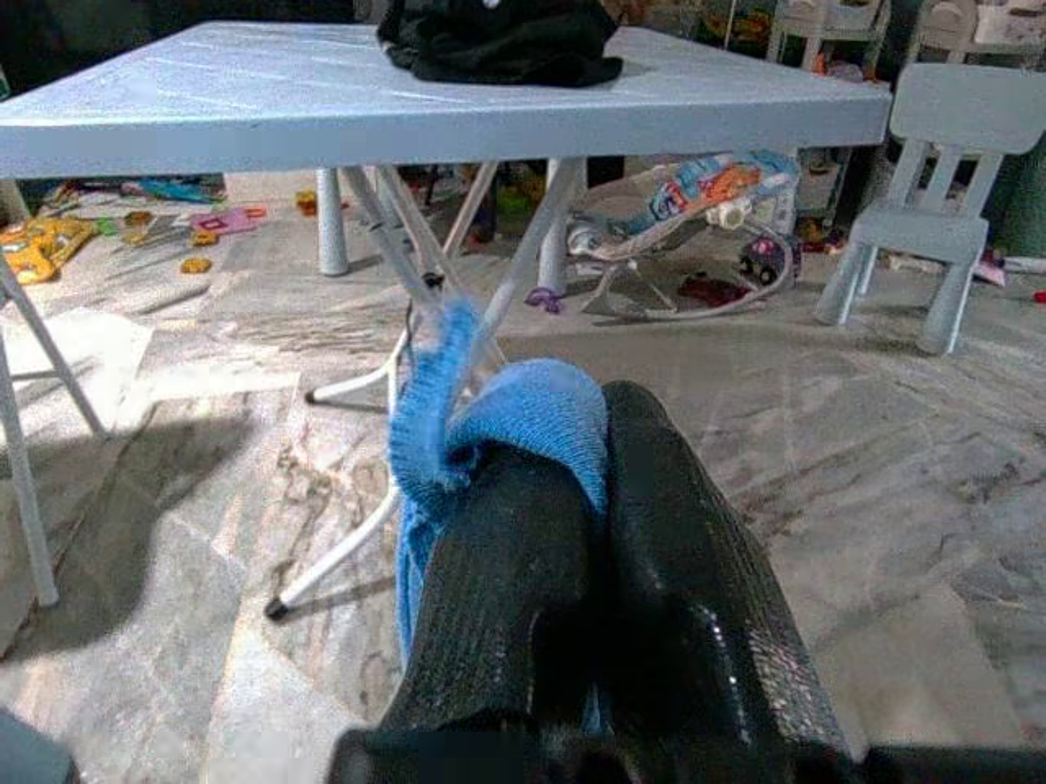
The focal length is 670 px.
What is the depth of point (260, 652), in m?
0.905
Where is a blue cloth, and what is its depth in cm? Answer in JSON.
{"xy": [543, 409], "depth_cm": 7.4}
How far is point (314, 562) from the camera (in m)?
1.035
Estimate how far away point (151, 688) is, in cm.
85.9
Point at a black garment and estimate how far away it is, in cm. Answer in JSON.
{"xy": [517, 41], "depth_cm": 59.6}
